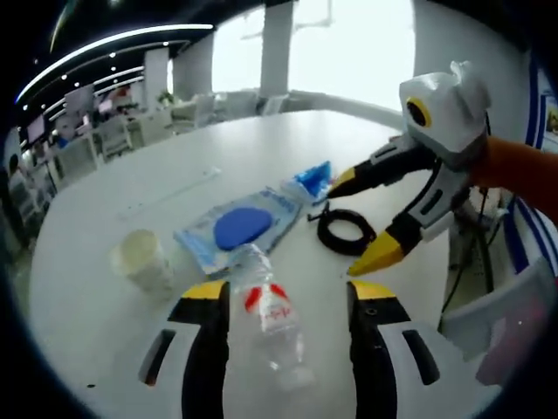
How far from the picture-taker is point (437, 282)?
8.34 inches

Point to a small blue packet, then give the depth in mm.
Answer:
[313, 181], 410 mm

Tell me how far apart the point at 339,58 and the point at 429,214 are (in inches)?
101.59

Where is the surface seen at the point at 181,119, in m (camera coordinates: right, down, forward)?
(-1.650, -1.486, 2.515)

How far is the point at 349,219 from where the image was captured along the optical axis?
33.9 centimetres

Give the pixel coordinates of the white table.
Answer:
(96, 349)

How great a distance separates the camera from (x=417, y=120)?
10.4cm

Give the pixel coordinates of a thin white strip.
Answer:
[170,192]

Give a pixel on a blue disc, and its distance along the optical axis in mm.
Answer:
(240, 227), 301 mm

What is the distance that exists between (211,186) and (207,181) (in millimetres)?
32

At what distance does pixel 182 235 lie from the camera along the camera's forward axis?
0.848ft

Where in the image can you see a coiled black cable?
(345, 232)

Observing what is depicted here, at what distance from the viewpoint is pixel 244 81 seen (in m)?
2.901

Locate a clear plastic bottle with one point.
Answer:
(272, 319)

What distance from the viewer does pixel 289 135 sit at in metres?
0.788

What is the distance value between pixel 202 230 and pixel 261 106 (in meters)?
2.441

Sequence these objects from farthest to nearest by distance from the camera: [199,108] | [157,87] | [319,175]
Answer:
[157,87] → [199,108] → [319,175]

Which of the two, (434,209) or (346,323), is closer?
(434,209)

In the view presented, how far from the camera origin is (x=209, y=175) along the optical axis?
0.465 metres

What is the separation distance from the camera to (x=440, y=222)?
94 mm

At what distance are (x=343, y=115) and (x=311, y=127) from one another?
829mm

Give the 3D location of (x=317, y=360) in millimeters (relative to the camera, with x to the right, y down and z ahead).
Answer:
(40, 168, 150)

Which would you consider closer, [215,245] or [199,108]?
[215,245]
